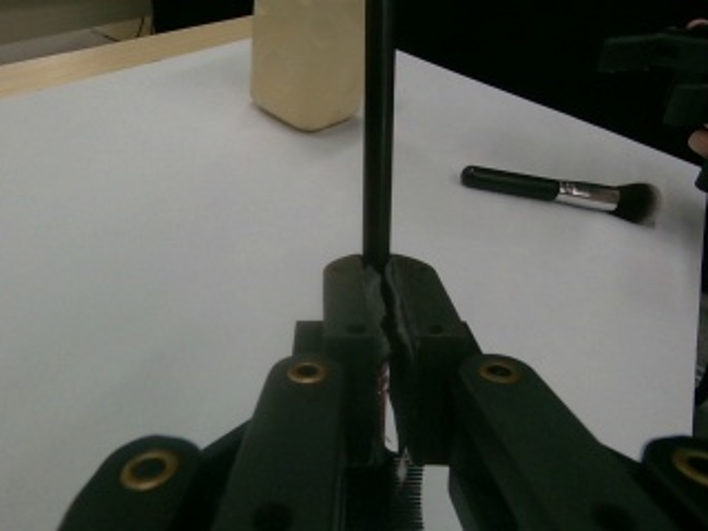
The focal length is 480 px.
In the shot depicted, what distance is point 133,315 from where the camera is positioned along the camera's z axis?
23.1cm

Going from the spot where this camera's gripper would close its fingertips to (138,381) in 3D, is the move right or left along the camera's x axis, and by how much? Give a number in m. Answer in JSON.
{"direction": "left", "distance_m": 0.099}

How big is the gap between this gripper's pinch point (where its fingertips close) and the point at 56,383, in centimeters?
16.1

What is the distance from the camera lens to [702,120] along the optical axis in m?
0.293

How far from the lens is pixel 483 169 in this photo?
1.279ft

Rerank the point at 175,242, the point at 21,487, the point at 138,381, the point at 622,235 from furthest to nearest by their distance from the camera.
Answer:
the point at 622,235 → the point at 175,242 → the point at 138,381 → the point at 21,487

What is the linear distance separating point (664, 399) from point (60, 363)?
308 mm

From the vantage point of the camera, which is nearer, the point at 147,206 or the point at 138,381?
the point at 138,381

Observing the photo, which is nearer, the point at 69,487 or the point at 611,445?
the point at 69,487

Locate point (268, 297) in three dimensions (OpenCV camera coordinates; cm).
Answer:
(-4.7, 1.7, 26.0)

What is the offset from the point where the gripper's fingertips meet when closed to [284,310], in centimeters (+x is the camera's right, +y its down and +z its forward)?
(-4.1, 1.7, 14.1)

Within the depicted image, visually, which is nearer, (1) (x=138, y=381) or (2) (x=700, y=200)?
(1) (x=138, y=381)

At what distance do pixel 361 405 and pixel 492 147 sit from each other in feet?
1.387

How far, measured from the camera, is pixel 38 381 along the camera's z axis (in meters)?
0.196

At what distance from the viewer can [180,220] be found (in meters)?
0.291

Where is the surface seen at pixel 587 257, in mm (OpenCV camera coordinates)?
(168, -6, 354)

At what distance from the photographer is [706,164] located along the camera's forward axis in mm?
371

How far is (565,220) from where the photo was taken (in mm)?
388

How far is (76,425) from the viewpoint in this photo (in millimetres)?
186

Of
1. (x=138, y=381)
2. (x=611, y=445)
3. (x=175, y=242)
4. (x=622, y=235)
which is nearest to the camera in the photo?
(x=138, y=381)

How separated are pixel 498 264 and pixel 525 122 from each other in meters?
0.256

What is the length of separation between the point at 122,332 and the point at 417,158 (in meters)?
0.279

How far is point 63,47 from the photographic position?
4.592ft

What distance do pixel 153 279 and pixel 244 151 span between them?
150mm

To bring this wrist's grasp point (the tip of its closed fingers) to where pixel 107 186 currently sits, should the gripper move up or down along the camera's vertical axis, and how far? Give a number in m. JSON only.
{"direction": "up", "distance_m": 0.058}

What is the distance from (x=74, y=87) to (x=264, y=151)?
0.564 ft

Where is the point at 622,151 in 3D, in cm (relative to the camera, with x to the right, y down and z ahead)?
(28.0, -11.9, 51.3)
